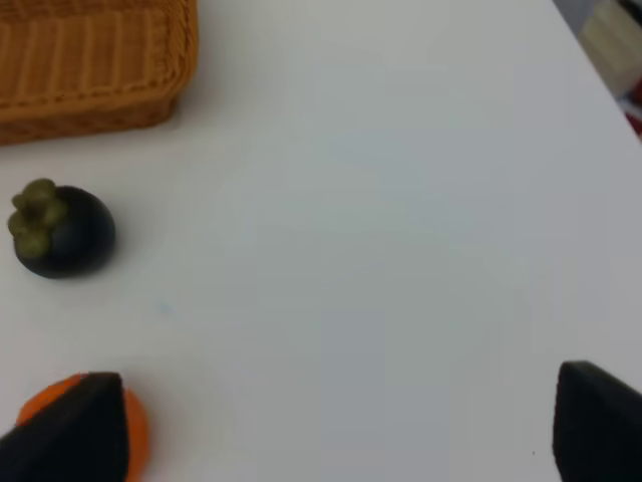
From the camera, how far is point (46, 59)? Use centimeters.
The range from the camera to point (46, 59) is 52.0 cm.
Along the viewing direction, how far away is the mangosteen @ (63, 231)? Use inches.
The mangosteen @ (63, 231) sits 15.0 in from the camera.
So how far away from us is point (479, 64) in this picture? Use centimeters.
Measured from the camera, point (479, 64) is 51.1 cm away.
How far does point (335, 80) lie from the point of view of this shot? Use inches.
Point (335, 80) appears at a camera distance of 20.0 in.
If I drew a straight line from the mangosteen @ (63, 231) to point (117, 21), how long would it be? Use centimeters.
The distance from the mangosteen @ (63, 231) to point (117, 21) is 24.9 cm.
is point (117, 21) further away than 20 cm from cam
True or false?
true
